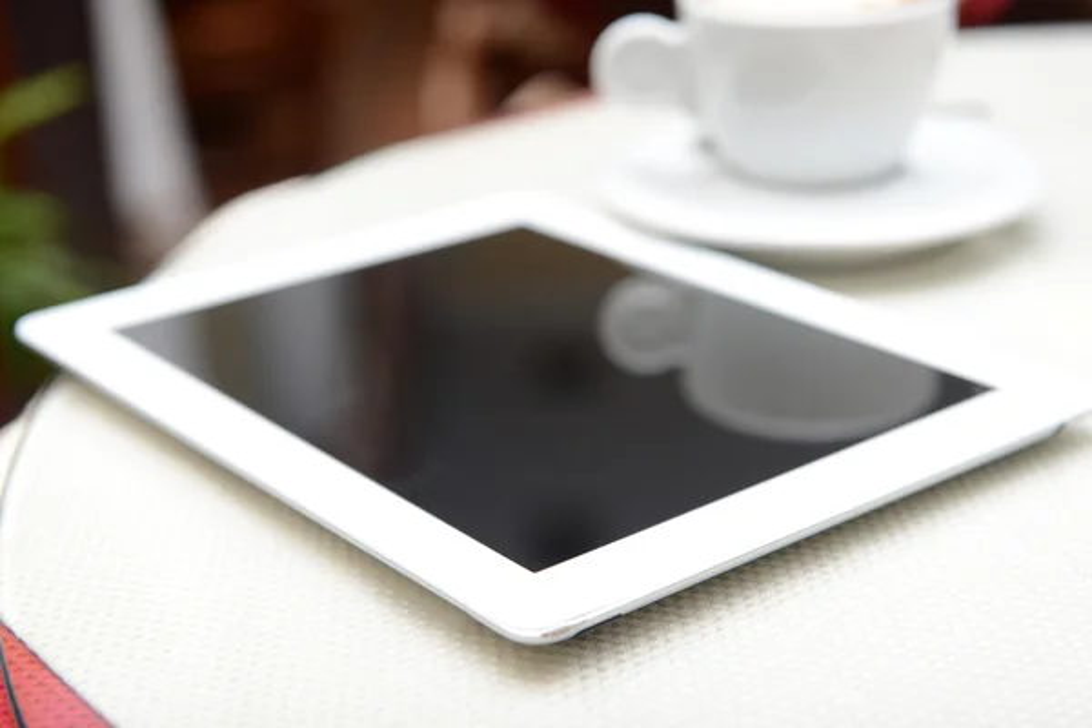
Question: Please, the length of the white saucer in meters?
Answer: Looks like 0.146 m.

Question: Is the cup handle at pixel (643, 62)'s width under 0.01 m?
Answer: no

